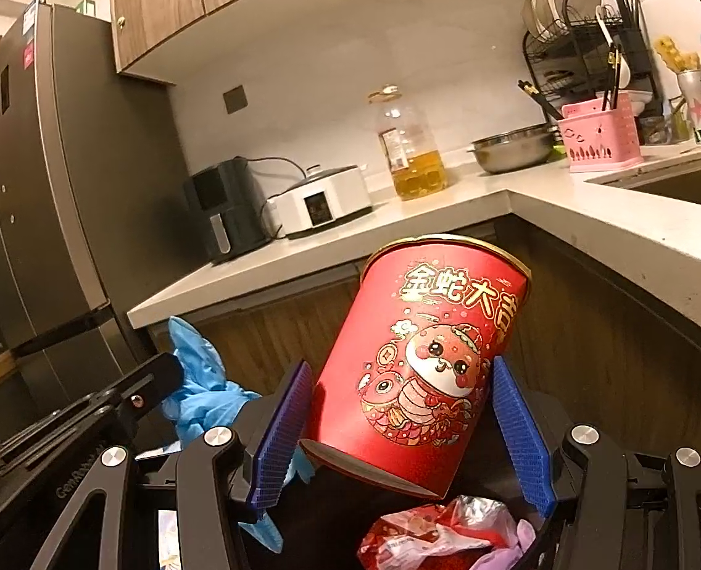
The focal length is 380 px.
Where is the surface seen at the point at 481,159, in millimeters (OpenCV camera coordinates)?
(372, -363, 996)

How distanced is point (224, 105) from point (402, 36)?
2.236ft

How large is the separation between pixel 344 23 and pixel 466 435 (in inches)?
53.29

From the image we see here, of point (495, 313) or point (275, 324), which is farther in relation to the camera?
point (275, 324)

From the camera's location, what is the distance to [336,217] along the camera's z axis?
966mm

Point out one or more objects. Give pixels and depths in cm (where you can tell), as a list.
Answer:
- fridge (53,185)
- tall red paper cup (423,364): 10.6 cm

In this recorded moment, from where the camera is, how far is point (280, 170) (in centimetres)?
125.5

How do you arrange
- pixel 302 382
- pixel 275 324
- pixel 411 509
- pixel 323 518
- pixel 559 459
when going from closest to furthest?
pixel 559 459 < pixel 302 382 < pixel 323 518 < pixel 411 509 < pixel 275 324

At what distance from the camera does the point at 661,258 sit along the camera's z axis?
19.3 centimetres

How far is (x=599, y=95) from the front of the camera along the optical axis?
2.297 ft

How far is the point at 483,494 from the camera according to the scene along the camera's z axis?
1.074ft

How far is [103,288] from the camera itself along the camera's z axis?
822 millimetres

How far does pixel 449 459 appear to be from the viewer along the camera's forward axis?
0.335 ft

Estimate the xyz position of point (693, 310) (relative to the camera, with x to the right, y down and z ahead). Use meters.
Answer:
(0.214, 0.019, 0.163)

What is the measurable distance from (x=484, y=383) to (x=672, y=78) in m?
1.023

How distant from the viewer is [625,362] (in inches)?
13.59

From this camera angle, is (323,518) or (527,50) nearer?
(323,518)

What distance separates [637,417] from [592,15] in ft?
3.188
